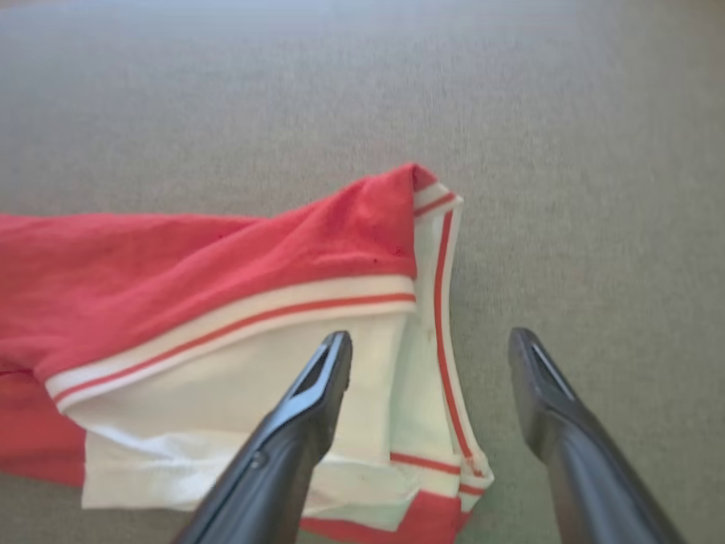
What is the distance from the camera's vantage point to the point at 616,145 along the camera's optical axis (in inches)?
8.58

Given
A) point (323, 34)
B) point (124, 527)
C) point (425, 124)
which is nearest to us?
point (124, 527)

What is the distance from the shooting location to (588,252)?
0.625 feet

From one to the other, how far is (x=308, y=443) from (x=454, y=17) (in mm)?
329

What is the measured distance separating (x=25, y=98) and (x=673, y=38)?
48.6 cm

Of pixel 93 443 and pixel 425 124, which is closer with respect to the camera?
pixel 93 443

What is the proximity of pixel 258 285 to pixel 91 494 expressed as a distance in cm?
10.4

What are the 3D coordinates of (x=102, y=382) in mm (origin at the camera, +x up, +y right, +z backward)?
(-44, -101, -170)

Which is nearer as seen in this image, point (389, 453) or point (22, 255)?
point (389, 453)

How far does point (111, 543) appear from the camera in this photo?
19.1cm

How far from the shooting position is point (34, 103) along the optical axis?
0.319 meters

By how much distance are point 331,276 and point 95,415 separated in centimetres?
10.8

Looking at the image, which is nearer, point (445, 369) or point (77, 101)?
point (445, 369)

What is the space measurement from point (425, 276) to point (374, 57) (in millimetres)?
185

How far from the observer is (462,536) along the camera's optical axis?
157 millimetres

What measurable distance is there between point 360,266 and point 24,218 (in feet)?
0.641

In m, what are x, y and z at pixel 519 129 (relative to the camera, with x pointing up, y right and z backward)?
(0.087, 0.096, -0.234)

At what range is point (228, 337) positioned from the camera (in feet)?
0.554

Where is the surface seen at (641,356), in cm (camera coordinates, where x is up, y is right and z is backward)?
(-3.9, 12.6, -16.4)

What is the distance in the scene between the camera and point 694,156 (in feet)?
0.675

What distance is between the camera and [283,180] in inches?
9.44

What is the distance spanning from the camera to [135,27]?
35.4cm

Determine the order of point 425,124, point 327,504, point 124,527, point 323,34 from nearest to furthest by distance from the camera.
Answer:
point 327,504
point 124,527
point 425,124
point 323,34
